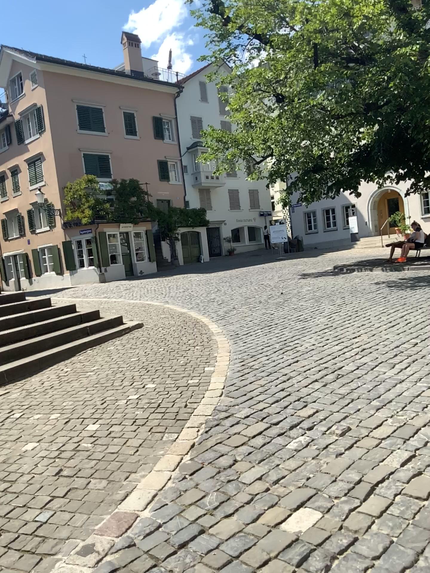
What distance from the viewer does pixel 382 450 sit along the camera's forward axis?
2811mm

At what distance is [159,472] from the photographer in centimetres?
289

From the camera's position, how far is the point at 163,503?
100 inches

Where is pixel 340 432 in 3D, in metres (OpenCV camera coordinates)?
(0.82, 0.97, 3.14)

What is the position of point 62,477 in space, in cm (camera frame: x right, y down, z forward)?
(-95, 119, 295)

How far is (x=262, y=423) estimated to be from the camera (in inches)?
136

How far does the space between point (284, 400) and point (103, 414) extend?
153 centimetres

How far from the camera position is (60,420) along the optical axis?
3965mm

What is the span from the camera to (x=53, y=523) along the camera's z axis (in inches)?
97.0

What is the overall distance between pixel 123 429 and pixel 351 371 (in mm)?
2002

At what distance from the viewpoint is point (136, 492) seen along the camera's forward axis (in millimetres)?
2682

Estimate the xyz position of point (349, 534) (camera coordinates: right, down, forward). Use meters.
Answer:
(0.58, 1.10, 2.09)

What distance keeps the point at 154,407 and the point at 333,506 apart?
2028 millimetres

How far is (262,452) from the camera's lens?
9.91 ft

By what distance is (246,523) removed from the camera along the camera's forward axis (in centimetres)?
228
